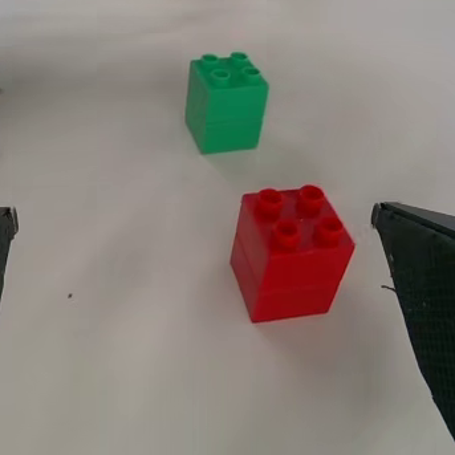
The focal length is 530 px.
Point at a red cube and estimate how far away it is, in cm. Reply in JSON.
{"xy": [292, 251], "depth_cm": 17.4}
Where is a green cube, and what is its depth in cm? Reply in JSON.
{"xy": [227, 89], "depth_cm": 24.8}
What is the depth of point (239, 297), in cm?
20.3
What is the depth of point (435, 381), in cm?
8.1
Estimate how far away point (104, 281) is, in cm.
20.5
